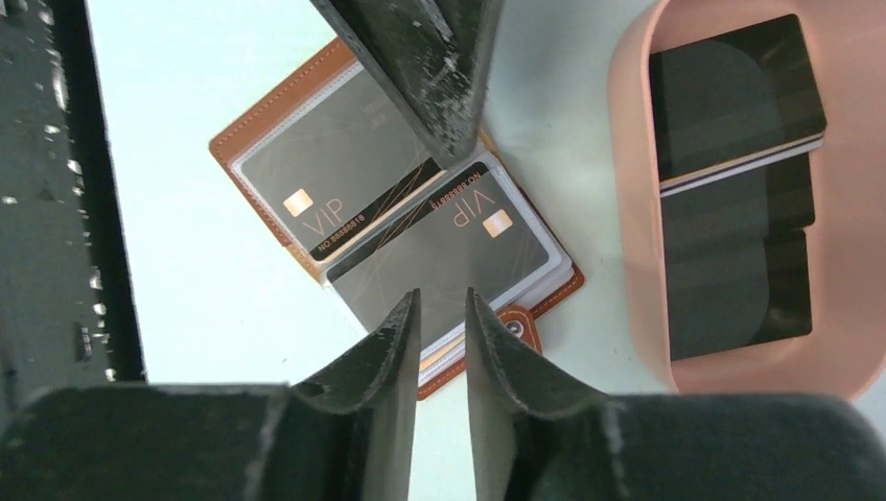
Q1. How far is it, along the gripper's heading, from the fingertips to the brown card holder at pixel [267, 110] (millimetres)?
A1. 90 millimetres

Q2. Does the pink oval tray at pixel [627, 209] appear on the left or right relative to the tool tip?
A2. right

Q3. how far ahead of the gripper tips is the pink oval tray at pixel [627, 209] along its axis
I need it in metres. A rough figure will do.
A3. 0.06 metres

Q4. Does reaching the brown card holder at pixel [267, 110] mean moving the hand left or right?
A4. left

